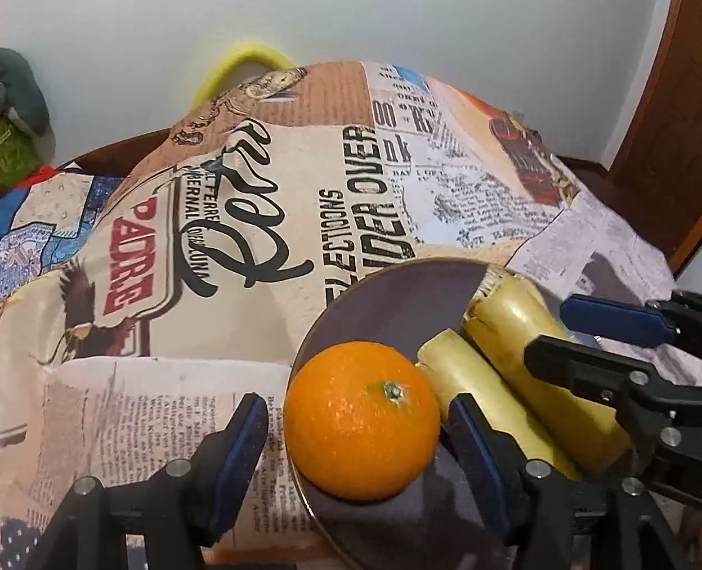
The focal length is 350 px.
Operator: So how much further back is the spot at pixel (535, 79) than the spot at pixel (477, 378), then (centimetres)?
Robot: 117
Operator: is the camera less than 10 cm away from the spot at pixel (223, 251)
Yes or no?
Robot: no
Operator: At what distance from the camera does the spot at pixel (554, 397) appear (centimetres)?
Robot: 12
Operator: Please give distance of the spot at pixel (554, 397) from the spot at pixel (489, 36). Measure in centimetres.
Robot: 160
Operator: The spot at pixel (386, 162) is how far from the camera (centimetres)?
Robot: 38
